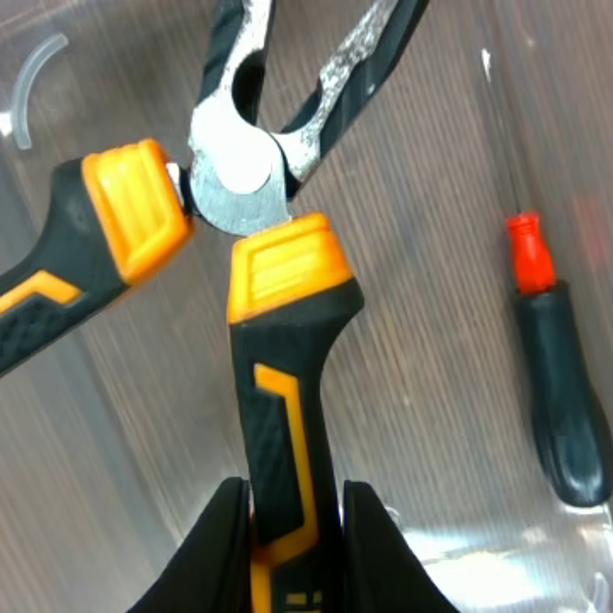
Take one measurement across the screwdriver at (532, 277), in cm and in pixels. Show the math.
Physical size ≈ 13.5 cm
Edge pixels: (487, 96), (589, 506)
Size in pixels = √((589 - 487)² + (506 - 96)²) = 422 px
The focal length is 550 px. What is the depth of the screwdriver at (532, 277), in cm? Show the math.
Distance from the camera = focal length × physical size / size in pixels = 550 × 13.5 / 422 = 17.6 cm
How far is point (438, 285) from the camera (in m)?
0.186
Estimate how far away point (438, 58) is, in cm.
17.0
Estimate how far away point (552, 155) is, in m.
0.176
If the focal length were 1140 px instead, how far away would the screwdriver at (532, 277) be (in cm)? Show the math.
Distance from the camera = focal length × physical size / size in pixels = 1140 × 13.5 / 422 = 36.5 cm
